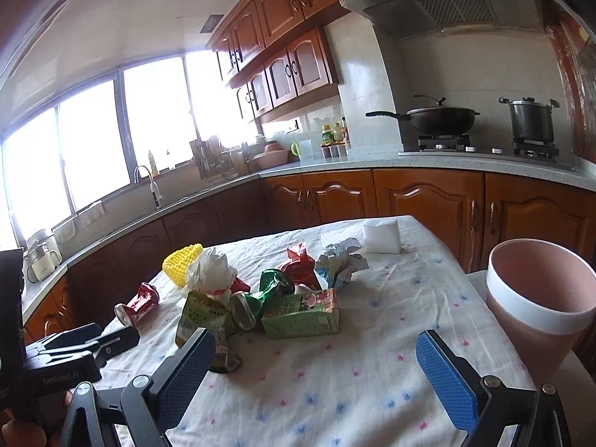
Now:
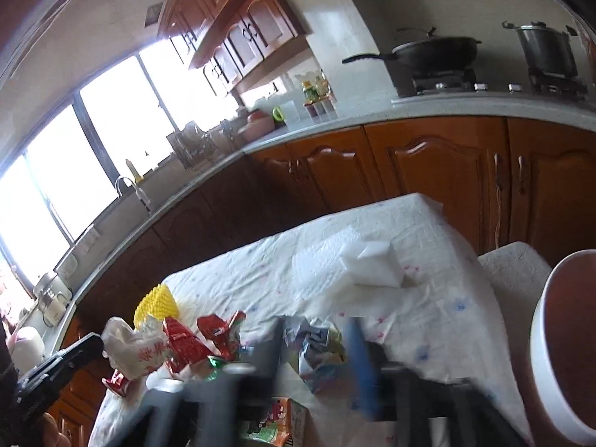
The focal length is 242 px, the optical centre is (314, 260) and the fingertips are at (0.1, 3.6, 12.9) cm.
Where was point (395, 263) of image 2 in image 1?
[398, 233]
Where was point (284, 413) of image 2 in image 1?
[330, 295]
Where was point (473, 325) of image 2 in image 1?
[447, 269]
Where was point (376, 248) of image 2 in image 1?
[388, 221]
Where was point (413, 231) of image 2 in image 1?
[407, 229]
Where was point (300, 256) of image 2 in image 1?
[327, 234]
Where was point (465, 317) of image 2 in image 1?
[442, 266]
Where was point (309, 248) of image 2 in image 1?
[333, 231]
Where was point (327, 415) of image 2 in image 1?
[355, 310]
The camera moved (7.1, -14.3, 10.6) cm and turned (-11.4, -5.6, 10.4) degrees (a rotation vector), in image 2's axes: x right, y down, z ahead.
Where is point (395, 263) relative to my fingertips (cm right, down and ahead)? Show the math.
Same point in image 1: (398, 233)
Lens distortion: small
Corrected for the turn = (398, 233) rotated by (11.4, 5.6, -10.4) degrees = (419, 162)
Parallax in y = 162 - 263 = -101 px
Pixels from centre = 162 - 260 = -98 px
Depth = (focal length · move down - pixels from centre · move ahead) / parallax = (242 · (-14.3) - (-98) · 10.6) / (-101) = (-3460.6 - (-1038.8)) / (-101) = -2421.8 / (-101) = 24.0 cm
Right of the camera ≈ 8.4 cm
Down from the camera ≈ 0.3 cm
From the fingertips = (right, down, depth) - fingertips = (8.4, 0.3, 24.0) - (0.1, 3.6, 12.9) = (8.3, -3.3, 11.1) cm
Would the fingertips close on that exact spot? no
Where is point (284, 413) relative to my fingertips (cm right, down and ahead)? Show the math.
Same point in image 1: (330, 295)
Lens distortion: too large to triangulate
Estimated depth ≈ 16.4 cm
Right of the camera ≈ -2.4 cm
Down from the camera ≈ 12.2 cm
From the fingertips = (right, down, depth) - fingertips = (-2.4, 12.2, 16.4) - (0.1, 3.6, 12.9) = (-2.5, 8.6, 3.5) cm
Would the fingertips close on that exact spot? no
